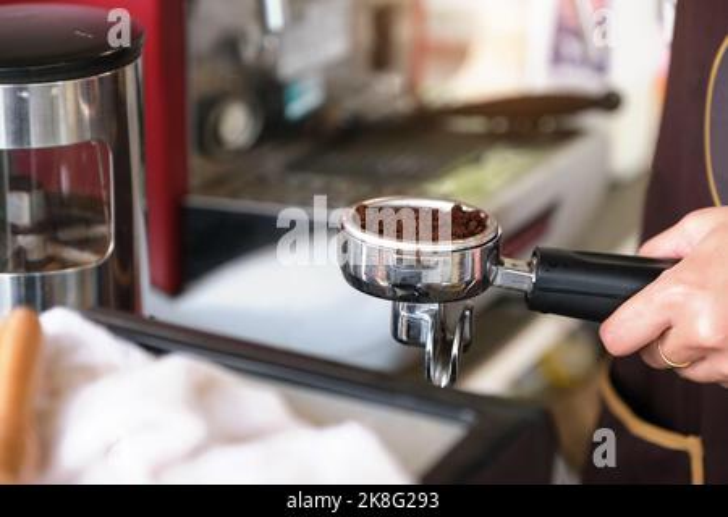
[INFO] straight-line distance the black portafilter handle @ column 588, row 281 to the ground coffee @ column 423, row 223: 4in
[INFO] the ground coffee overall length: 2in
